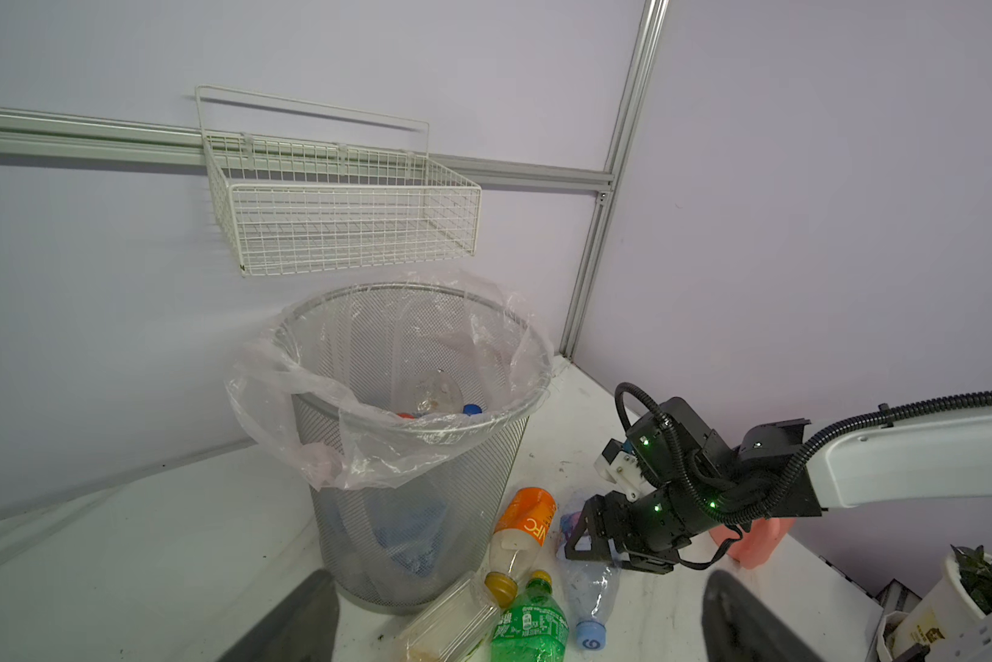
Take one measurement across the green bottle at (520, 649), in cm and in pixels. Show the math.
Physical size ≈ 7.7 cm
Edge pixels: (491, 644), (562, 656)
Size in pixels = sqrt((562 - 491)^2 + (656 - 644)^2) = 72 px
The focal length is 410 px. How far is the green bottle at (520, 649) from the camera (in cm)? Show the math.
Depth = focal length * physical size / size in pixels = 410 * 7.7 / 72 = 43.8 cm
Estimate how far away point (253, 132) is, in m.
0.470
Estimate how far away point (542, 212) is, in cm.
81.5
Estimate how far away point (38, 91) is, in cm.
36.4
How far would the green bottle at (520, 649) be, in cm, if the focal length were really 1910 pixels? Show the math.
Depth = focal length * physical size / size in pixels = 1910 * 7.7 / 72 = 204.3 cm
